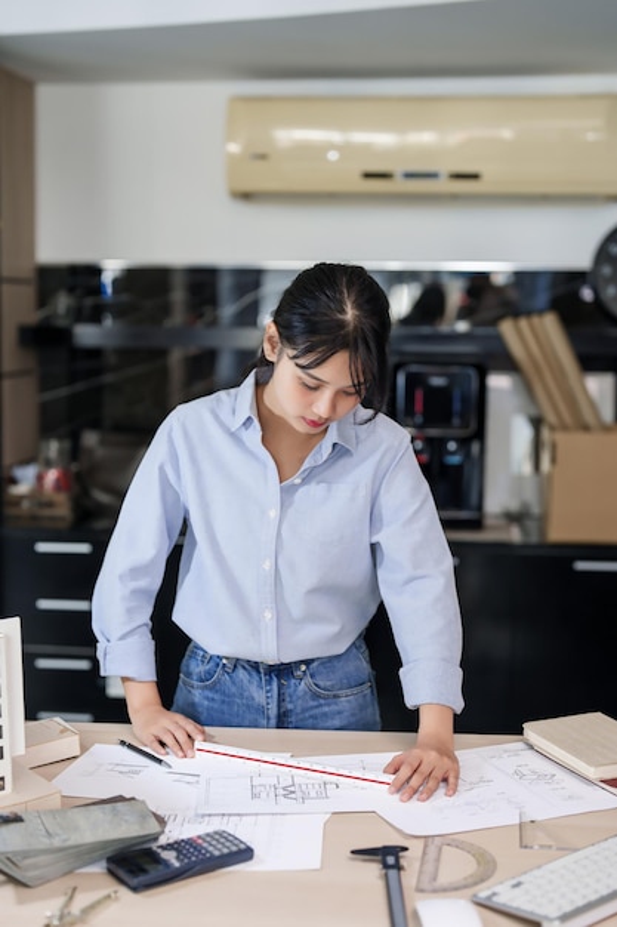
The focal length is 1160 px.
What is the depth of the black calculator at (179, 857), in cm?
134.1
